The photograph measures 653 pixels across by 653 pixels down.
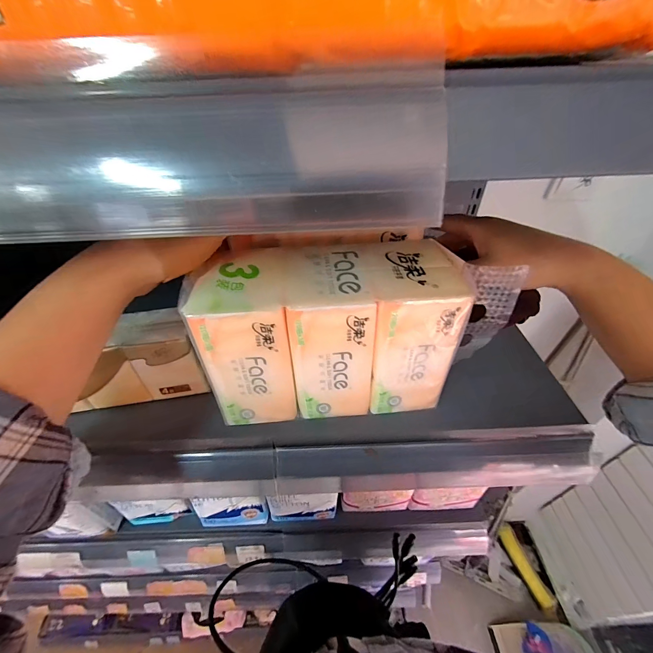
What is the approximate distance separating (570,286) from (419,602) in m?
1.43

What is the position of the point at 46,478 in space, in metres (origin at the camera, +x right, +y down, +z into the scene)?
(-0.171, 0.093, 0.189)

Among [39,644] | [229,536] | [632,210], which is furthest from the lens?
[39,644]

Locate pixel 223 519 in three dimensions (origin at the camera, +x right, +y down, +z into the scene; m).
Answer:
(-0.151, 0.284, 0.454)

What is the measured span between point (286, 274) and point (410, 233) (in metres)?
0.15

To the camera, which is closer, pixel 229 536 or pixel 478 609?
pixel 229 536

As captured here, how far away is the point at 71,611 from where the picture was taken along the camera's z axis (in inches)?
32.90

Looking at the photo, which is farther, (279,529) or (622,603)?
(622,603)

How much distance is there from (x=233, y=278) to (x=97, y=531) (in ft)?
1.51

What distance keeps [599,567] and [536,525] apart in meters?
0.31

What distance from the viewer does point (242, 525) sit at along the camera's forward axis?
45.9 cm

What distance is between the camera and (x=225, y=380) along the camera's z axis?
0.25 m

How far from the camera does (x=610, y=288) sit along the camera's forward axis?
0.753ft

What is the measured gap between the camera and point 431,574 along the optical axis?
672 millimetres

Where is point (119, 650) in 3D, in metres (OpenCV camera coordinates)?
(-0.712, 1.115, 1.066)

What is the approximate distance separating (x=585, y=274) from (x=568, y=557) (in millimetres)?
1425

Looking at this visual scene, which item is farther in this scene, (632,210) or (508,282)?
(632,210)

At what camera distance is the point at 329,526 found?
0.47 meters

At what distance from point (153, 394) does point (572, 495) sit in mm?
1370

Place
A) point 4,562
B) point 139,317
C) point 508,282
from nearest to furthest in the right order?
point 4,562 → point 508,282 → point 139,317

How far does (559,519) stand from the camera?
115.2 cm

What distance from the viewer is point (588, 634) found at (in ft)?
3.69

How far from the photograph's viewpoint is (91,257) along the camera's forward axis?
19.2 centimetres
